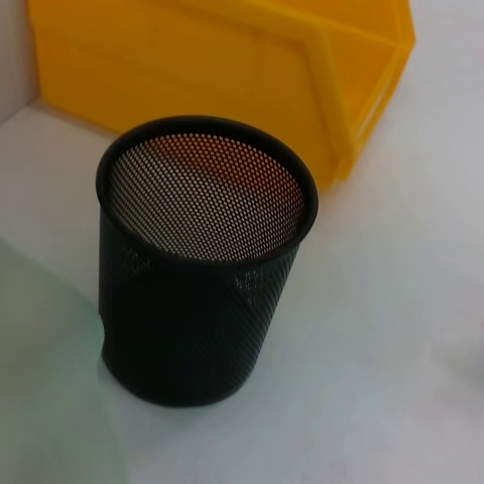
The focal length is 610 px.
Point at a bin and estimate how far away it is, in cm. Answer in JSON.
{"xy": [225, 61], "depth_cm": 32.1}
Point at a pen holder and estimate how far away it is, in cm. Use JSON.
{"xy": [204, 263], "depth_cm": 20.2}
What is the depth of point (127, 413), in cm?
27.2
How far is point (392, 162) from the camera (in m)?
0.41
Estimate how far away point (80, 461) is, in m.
0.24
